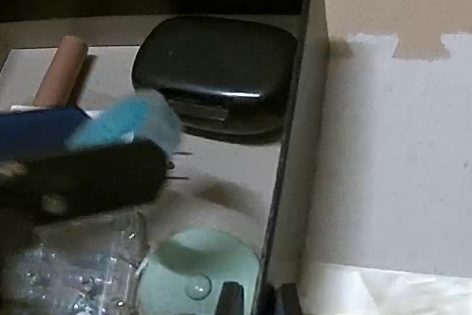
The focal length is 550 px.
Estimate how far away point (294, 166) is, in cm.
17.3
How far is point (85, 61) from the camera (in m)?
0.291
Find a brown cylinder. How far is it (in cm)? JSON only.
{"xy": [61, 80], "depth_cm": 27.0}
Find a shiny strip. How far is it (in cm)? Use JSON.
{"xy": [444, 305], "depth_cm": 20.3}
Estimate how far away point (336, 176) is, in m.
0.238
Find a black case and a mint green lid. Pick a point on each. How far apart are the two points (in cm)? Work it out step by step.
Black case: at (216, 77), depth ≈ 23.3 cm
Mint green lid: at (197, 276), depth ≈ 20.2 cm
Difference across the image ≈ 7.9 cm
Depth difference = 23.3 - 20.2 = 3.1 cm
Straight-line distance = √(difference across the image² + depth difference²) = √(7.9² + 3.1²) = 8.5 cm
